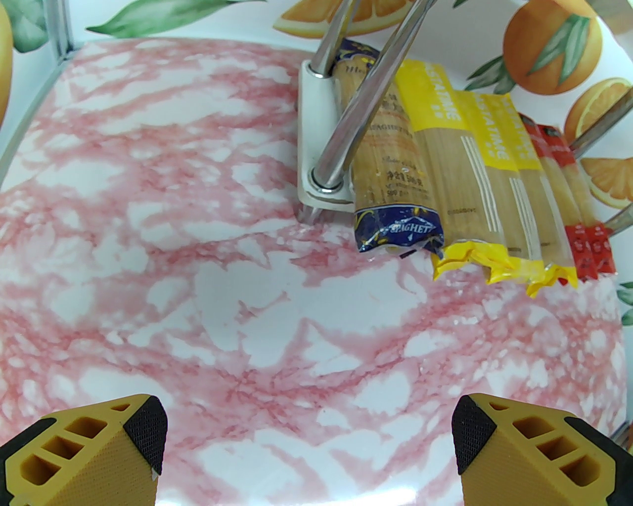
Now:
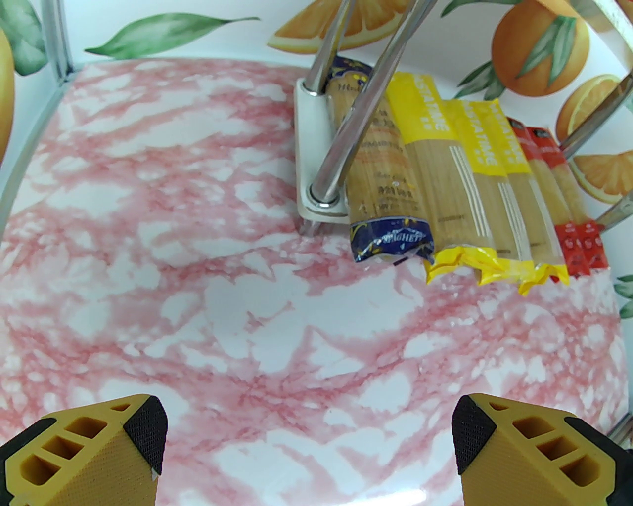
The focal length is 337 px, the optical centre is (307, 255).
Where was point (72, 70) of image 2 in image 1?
[72, 48]
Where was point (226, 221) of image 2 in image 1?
[220, 203]
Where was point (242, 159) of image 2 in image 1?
[240, 140]
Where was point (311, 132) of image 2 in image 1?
[315, 113]
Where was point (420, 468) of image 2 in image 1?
[416, 474]
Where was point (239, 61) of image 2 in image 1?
[243, 42]
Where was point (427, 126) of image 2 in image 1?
[437, 114]
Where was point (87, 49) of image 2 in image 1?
[88, 27]
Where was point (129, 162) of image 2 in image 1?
[123, 140]
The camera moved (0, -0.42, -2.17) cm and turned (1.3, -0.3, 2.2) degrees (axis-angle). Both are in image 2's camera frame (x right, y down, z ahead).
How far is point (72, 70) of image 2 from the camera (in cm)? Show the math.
Same point in image 1: (72, 48)
Lens distortion: too large to triangulate
Estimated depth ≈ 40.4 cm
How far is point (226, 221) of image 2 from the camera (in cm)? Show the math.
Same point in image 1: (220, 203)
Lens distortion: small
With the camera's turn undone = (220, 203) rotated by (-1.3, 0.3, -2.2) degrees = (220, 214)
Disparity in y = 214 - 221 = -7 px, too small to triangulate
Estimated depth ≈ 33.7 cm
